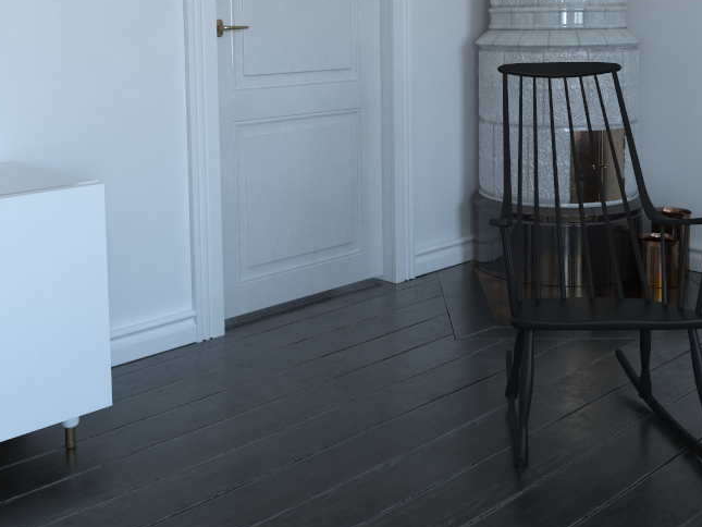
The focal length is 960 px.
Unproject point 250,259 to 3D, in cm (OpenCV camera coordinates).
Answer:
(-39, -2, 375)

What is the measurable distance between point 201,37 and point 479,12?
1.60 m

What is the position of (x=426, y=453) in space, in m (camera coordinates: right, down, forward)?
(0.20, 0.50, 2.68)

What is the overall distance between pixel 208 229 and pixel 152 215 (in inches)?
9.1

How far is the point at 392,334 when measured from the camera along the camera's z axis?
3.60 meters

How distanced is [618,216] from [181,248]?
188 centimetres

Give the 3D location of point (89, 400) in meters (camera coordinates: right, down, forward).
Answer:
(-0.70, 0.36, 2.65)

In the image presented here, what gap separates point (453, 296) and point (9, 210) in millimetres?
2112

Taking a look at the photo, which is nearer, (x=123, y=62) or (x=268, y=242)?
(x=123, y=62)

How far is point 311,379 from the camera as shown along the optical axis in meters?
3.19

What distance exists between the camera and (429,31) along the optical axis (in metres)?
4.16

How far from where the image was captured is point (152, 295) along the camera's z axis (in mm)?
3400

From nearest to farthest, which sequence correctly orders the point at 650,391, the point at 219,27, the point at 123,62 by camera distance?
the point at 650,391 < the point at 123,62 < the point at 219,27

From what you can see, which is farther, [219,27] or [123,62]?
[219,27]

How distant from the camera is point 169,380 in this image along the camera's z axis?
3.20 m

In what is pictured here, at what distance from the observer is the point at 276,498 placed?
2.46 metres

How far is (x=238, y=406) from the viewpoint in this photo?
2.99 metres

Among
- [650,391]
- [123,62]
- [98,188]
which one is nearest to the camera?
[98,188]

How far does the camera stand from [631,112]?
413 centimetres

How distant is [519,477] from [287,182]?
1.72 m

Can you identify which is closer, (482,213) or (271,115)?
(271,115)

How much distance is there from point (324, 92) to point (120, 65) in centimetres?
99

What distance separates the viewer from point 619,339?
353 centimetres
